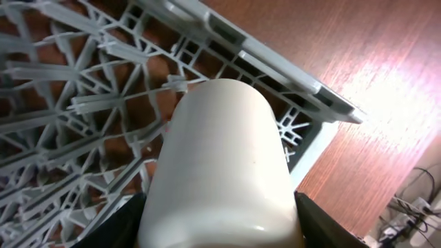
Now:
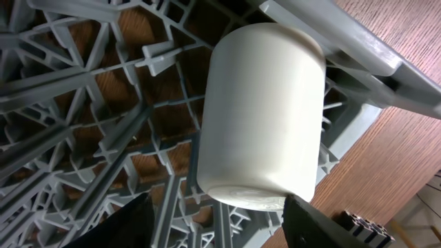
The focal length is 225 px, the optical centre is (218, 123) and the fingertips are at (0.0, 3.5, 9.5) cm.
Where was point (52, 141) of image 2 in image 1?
[88, 146]
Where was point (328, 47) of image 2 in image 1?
[284, 80]
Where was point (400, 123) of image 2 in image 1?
[360, 141]
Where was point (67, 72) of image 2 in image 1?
[107, 96]
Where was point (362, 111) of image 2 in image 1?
[323, 128]
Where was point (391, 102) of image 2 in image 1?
[336, 118]
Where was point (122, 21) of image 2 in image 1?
[149, 63]
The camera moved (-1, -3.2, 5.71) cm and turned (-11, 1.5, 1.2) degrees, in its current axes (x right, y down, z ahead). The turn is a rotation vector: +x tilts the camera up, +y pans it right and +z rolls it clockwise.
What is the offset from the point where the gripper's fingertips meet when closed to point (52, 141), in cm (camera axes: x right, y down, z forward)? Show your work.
Match in image 1: (88, 146)
Lens distortion: small
Without the rotation = (88, 146) rotated by (11, -1.5, -1.2) degrees = (80, 106)
Shift in y = 106 - 141 = -35 px
Pixels from centre = 106 - 123 = -17 px
Depth = (focal length * move down - pixels from centre * move ahead) / shift = (225 * (-3.2) - (-17) * 5.71) / (-35) = (-720 - (-97.07)) / (-35) = -622.93 / (-35) = 17.8 cm
Right of the camera ~ -13.3 cm
Down from the camera ~ 1.4 cm
From the fingertips = (right, down, depth) - fingertips = (-13.3, 1.4, 17.8) - (0.0, 3.5, 9.5) = (-13.3, -2.1, 8.3) cm
Would closing now pinch that exact spot? no
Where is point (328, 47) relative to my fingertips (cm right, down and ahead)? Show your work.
Match in image 1: (284, 80)
Lens distortion: small
Without the rotation = (284, 80) rotated by (11, -1.5, -1.2) degrees = (280, 32)
Shift in x = 280 - 328 = -48 px
Pixels from centre = 280 - 218 = 62 px
Depth = (focal length * move right - pixels from centre * move ahead) / shift = (225 * (-1) - 62 * 5.71) / (-48) = (-225 - 354.02) / (-48) = -579.02 / (-48) = 12.1 cm
Right of the camera = (x - centre x) * depth / focal length = (328 - 218) * 12.1 / 225 = 5.9 cm
Down from the camera = (y - centre y) * depth / focal length = (47 - 123) * 12.1 / 225 = -4.1 cm
From the fingertips = (right, down, depth) - fingertips = (5.9, -4.1, 12.1) - (0.0, 3.5, 9.5) = (5.9, -7.6, 2.6) cm
Would closing now pinch that exact spot? no
